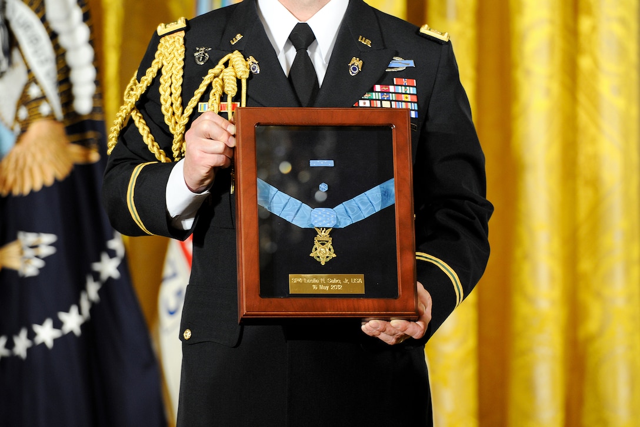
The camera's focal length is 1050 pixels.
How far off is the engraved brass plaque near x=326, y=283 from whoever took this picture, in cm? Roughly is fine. 146 centimetres
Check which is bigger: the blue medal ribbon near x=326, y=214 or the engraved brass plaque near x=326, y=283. the blue medal ribbon
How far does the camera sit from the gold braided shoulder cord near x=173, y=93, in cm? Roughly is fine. 170 centimetres
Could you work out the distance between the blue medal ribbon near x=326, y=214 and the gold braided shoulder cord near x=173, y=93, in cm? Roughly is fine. 38 centimetres
